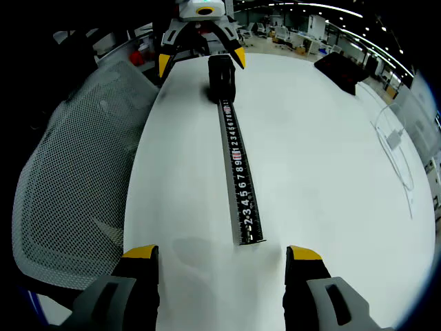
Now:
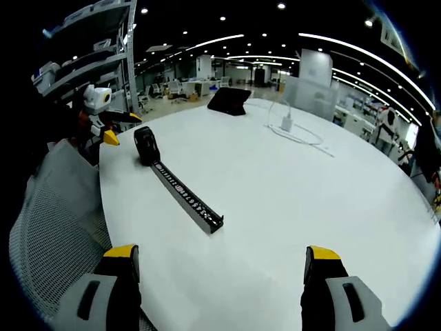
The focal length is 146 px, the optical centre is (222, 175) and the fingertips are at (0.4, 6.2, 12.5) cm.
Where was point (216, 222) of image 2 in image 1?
[253, 237]
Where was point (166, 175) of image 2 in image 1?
[230, 126]
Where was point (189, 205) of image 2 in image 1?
[235, 189]
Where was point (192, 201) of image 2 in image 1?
[243, 185]
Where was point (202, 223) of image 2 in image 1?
[235, 224]
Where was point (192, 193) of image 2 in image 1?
[249, 173]
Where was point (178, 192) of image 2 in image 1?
[233, 160]
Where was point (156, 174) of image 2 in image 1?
[219, 117]
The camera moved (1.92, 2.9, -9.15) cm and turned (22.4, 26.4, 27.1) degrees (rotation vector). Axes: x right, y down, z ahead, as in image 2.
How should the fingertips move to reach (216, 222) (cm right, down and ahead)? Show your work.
In image 1: (253, 237)
Lens distortion: small
Without the rotation = (253, 237) rotated by (-22.4, -26.4, -27.1) degrees = (232, 304)
Shift in y = 304 - 222 = 82 px
Pixels from centre = 304 - 175 = 129 px
Depth = (focal length * move down - pixels from centre * move ahead) / shift = (146 * 2.9 - 129 * (-9.15)) / 82 = (423.4 - (-1180.35)) / 82 = 1603.75 / 82 = 19.6 cm
Right of the camera ≈ -0.8 cm
Down from the camera ≈ 6.5 cm
From the fingertips = (right, down, depth) - fingertips = (-0.8, 6.5, 19.6) - (0.4, 6.2, 12.5) = (-1.2, 0.3, 7.1) cm
Between the fingers? no
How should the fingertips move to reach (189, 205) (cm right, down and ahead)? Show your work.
In image 1: (235, 189)
Lens distortion: small
Without the rotation = (235, 189) rotated by (-22.4, -26.4, -27.1) degrees = (186, 262)
Shift in y = 262 - 205 = 57 px
Pixels from centre = 262 - 175 = 87 px
Depth = (focal length * move down - pixels from centre * move ahead) / shift = (146 * 2.9 - 87 * (-9.15)) / 57 = (423.4 - (-796.05)) / 57 = 1219.45 / 57 = 21.4 cm
Right of the camera ≈ -5.0 cm
Down from the camera ≈ 4.5 cm
From the fingertips = (right, down, depth) - fingertips = (-5.0, 4.5, 21.4) - (0.4, 6.2, 12.5) = (-5.4, -1.7, 8.9) cm
Between the fingers? no
